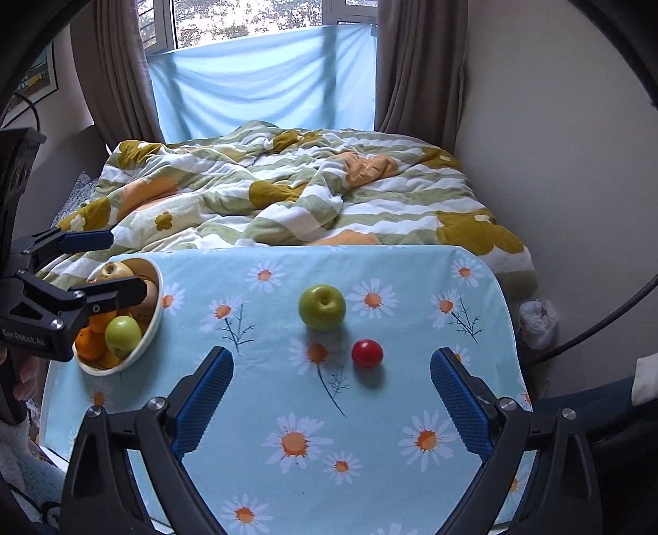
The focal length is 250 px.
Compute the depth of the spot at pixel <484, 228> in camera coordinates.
50.3 centimeters
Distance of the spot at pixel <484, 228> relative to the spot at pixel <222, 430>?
62.2 centimeters
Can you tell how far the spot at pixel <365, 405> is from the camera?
23.7 centimeters
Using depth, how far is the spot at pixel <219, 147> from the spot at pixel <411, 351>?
103.7 centimeters
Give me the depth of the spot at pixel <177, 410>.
6.6 centimeters
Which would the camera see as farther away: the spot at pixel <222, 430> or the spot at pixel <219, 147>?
the spot at pixel <219, 147>
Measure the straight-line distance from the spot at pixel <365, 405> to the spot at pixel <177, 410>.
21.0 centimeters
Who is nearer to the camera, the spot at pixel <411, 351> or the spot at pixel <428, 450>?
the spot at pixel <428, 450>
